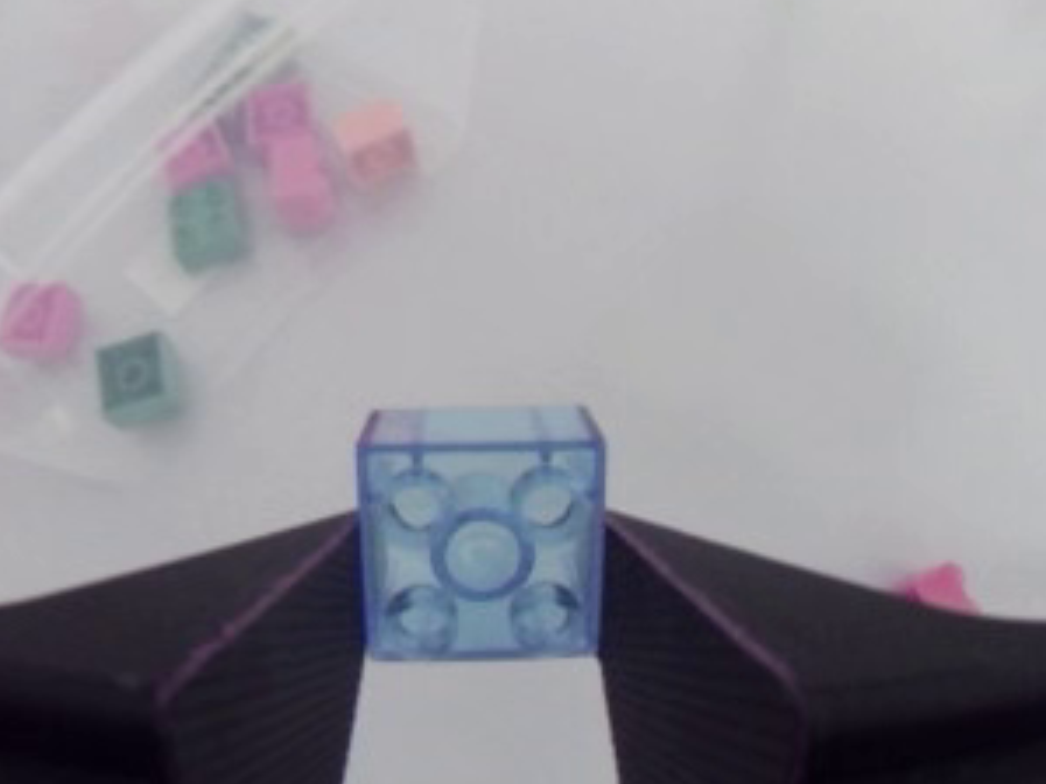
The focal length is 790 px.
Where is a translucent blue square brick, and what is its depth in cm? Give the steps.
Position in the image: (481, 477)
Edges: (481, 411), (481, 656)
Apparent size = 656 - 411 = 245 px
Real size: about 3.3 cm
Depth = focal length * real size / apparent size = 790 * 3.3 / 245 = 10.6 cm
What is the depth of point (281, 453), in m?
0.309
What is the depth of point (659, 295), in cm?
32.9
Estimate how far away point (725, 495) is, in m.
0.293
